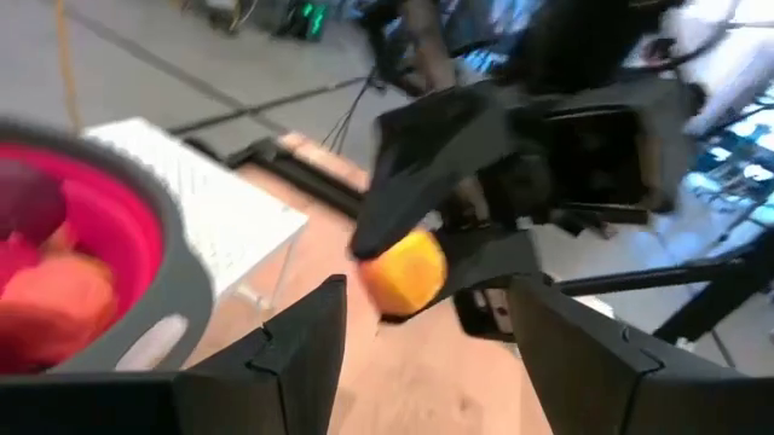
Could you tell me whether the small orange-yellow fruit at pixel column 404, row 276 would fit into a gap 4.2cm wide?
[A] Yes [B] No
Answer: [A] Yes
